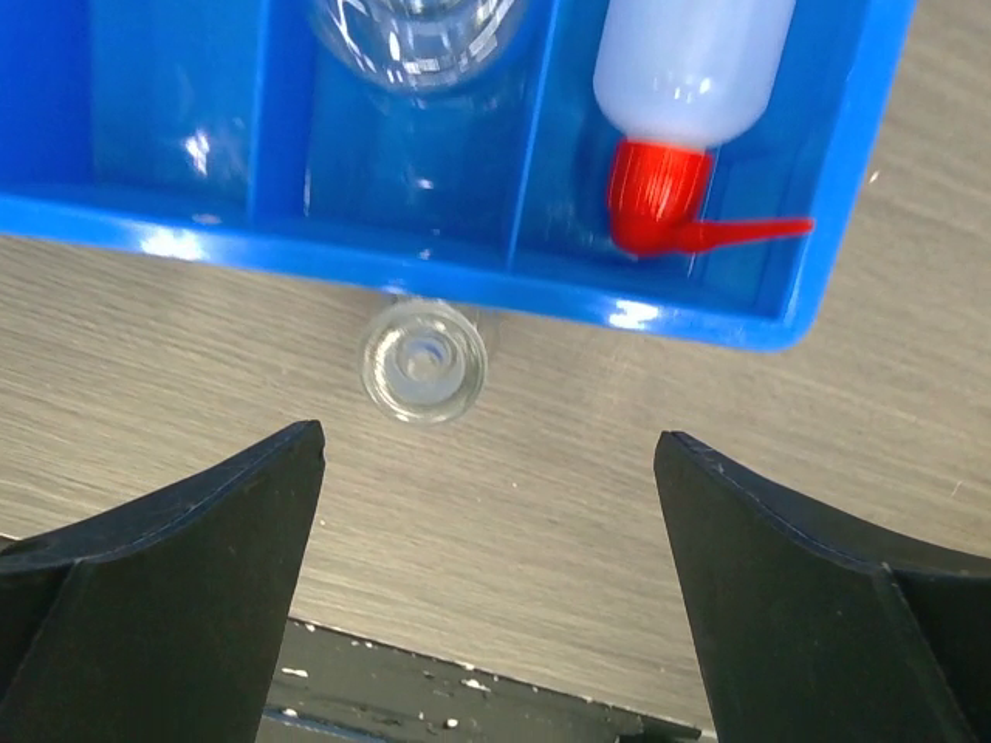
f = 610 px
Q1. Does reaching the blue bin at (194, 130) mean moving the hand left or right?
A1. left

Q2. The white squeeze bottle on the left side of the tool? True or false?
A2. False.

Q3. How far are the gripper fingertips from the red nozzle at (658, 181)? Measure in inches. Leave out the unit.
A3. 4.5

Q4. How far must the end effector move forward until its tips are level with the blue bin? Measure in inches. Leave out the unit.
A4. 5.5

